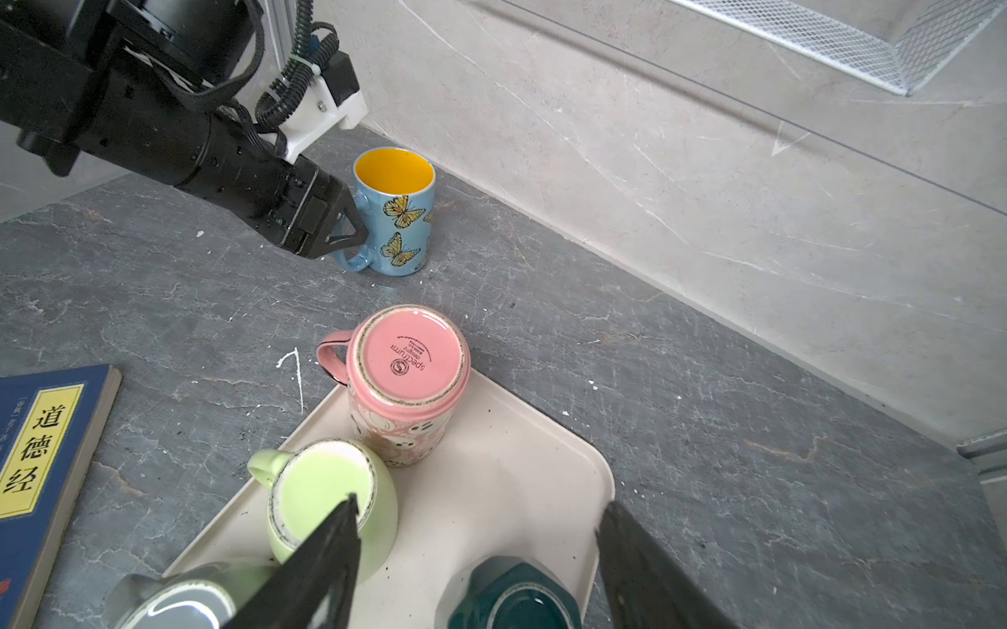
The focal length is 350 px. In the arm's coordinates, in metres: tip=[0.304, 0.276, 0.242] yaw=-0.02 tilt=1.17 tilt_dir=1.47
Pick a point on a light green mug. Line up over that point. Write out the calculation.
Light green mug: pixel (333, 468)
Where the gripper would land: (426, 591)
Offset right in the image: about -0.068 m
Offset up in the image: about 0.047 m
Image right, in the arm's axes = (cos(yaw), sin(yaw)) = (cos(-0.02), sin(-0.02)) = (1.000, -0.020)
Image up, in the arm's axes = (-sin(yaw), cos(yaw)) = (0.020, 1.000)
Move = offset right * image right + offset up * image up = -0.068 * (1.000, -0.020) + 0.047 * (0.020, 1.000) = (-0.067, 0.048) m
New position = tip + move = (0.304, 0.276) + (-0.067, 0.048) = (0.237, 0.324) m
Length of the move = sqrt((-0.067)^2 + 0.048^2) = 0.082 m
Lined up to begin with (within 0.02 m)? 0.082 >= 0.02, so no
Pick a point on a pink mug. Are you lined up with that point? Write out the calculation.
Pink mug: pixel (404, 372)
Where the gripper would land: (426, 591)
Offset right in the image: about -0.036 m
Offset up in the image: about 0.102 m
Image right, in the arm's axes = (cos(yaw), sin(yaw)) = (cos(-0.02), sin(-0.02)) = (1.000, -0.020)
Image up, in the arm's axes = (-sin(yaw), cos(yaw)) = (0.020, 1.000)
Move = offset right * image right + offset up * image up = -0.036 * (1.000, -0.020) + 0.102 * (0.020, 1.000) = (-0.034, 0.103) m
New position = tip + move = (0.304, 0.276) + (-0.034, 0.103) = (0.270, 0.379) m
Length of the move = sqrt((-0.034)^2 + 0.103^2) = 0.108 m
Lined up (within 0.02 m)? 0.108 >= 0.02, so no
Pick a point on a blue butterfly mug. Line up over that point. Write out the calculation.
Blue butterfly mug: pixel (393, 197)
Where the gripper would land: (426, 591)
Offset right in the image: about -0.076 m
Offset up in the image: about 0.284 m
Image right, in the arm's axes = (cos(yaw), sin(yaw)) = (cos(-0.02), sin(-0.02)) = (1.000, -0.020)
Image up, in the arm's axes = (-sin(yaw), cos(yaw)) = (0.020, 1.000)
Move = offset right * image right + offset up * image up = -0.076 * (1.000, -0.020) + 0.284 * (0.020, 1.000) = (-0.070, 0.286) m
New position = tip + move = (0.304, 0.276) + (-0.070, 0.286) = (0.234, 0.562) m
Length of the move = sqrt((-0.070)^2 + 0.286^2) = 0.294 m
Lined up to begin with (within 0.02 m)? 0.294 >= 0.02, so no
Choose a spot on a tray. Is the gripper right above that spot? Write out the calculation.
Tray: pixel (512, 490)
Where the gripper would land: (426, 591)
Offset right in the image: about 0.069 m
Offset up in the image: about 0.071 m
Image right, in the arm's axes = (cos(yaw), sin(yaw)) = (cos(-0.02), sin(-0.02)) = (1.000, -0.020)
Image up, in the arm's axes = (-sin(yaw), cos(yaw)) = (0.020, 1.000)
Move = offset right * image right + offset up * image up = 0.069 * (1.000, -0.020) + 0.071 * (0.020, 1.000) = (0.070, 0.070) m
New position = tip + move = (0.304, 0.276) + (0.070, 0.070) = (0.374, 0.346) m
Length of the move = sqrt(0.070^2 + 0.070^2) = 0.099 m
Lined up (within 0.02 m)? 0.099 >= 0.02, so no
